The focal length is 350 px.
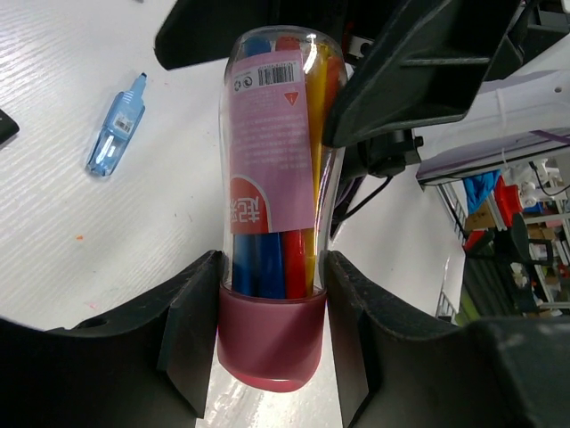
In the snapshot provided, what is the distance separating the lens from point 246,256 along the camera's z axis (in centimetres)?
12.1

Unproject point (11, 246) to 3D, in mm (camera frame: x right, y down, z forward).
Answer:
(-199, 20, 248)

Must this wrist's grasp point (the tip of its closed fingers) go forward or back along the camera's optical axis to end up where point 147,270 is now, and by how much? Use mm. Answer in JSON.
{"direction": "forward", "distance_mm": 170}

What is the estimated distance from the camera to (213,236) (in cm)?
38.0

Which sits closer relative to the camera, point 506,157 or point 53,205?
point 53,205

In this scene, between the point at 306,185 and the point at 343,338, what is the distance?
0.050m

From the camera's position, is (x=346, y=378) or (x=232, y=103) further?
(x=232, y=103)

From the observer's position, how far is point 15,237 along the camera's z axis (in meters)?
0.251

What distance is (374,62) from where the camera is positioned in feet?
0.338

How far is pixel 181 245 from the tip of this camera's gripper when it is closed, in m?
0.224

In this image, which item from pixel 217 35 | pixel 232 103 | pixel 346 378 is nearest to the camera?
pixel 346 378

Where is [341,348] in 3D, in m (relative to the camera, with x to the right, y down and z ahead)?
(0.016, 0.038, 0.103)

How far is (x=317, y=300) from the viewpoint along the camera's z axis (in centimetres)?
12.4

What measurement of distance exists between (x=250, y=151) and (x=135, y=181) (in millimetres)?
247

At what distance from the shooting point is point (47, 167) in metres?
0.274

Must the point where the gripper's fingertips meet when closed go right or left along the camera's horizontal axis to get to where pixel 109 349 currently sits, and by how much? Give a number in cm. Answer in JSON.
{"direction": "left", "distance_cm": 2.2}

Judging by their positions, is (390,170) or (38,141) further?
(390,170)

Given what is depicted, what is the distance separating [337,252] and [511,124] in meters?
0.385

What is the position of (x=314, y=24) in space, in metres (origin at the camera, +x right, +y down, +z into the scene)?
(0.013, -0.096, 0.170)

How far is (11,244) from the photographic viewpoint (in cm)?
24.8

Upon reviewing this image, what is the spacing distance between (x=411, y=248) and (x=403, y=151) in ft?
1.204

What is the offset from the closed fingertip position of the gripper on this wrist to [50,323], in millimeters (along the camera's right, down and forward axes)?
(-171, 62, 108)

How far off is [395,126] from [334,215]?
1.441ft

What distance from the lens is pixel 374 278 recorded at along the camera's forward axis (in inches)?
24.45

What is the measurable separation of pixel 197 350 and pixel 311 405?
1.348 feet

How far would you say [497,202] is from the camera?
1.354 meters

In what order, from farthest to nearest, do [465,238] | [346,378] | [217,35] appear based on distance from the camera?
[465,238] → [217,35] → [346,378]
